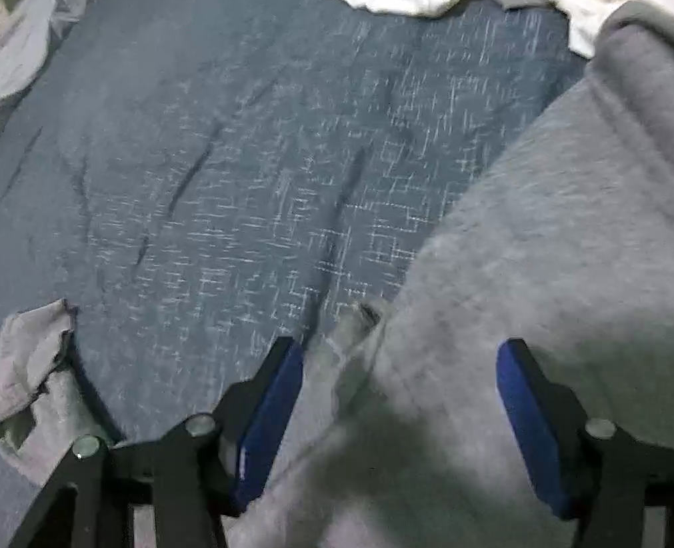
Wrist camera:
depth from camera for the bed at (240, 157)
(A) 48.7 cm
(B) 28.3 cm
(B)
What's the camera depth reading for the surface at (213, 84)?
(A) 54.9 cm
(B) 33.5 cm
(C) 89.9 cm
(B)
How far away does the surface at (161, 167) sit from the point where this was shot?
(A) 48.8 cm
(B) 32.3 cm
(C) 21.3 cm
(B)
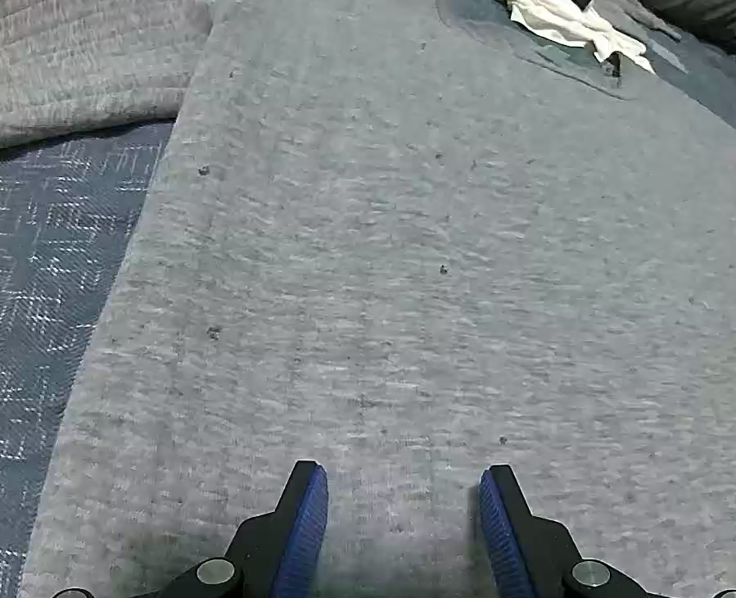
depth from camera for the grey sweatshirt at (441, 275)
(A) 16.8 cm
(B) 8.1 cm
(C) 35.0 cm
(A)
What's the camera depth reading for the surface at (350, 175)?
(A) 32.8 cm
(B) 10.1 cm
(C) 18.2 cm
(C)
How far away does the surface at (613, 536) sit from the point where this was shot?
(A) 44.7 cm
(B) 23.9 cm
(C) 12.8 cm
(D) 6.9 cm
(C)
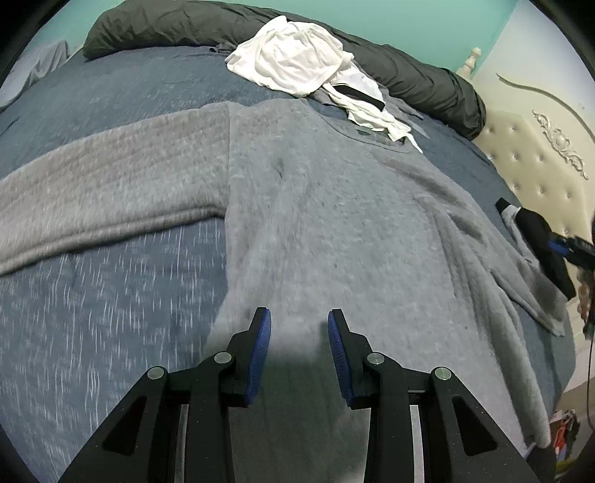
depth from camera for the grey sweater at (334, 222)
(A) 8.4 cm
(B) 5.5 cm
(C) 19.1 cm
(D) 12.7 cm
(C)
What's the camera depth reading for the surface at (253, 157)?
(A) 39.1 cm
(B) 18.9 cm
(B)
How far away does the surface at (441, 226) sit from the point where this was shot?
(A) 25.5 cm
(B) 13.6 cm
(A)
